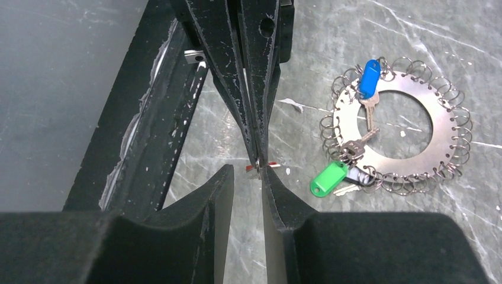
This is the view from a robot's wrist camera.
how far ahead of the gripper tips is the green-tagged key along its axis approx. 0.075 m
lateral offset of the green-tagged key from the gripper fingers? right by 0.092 m
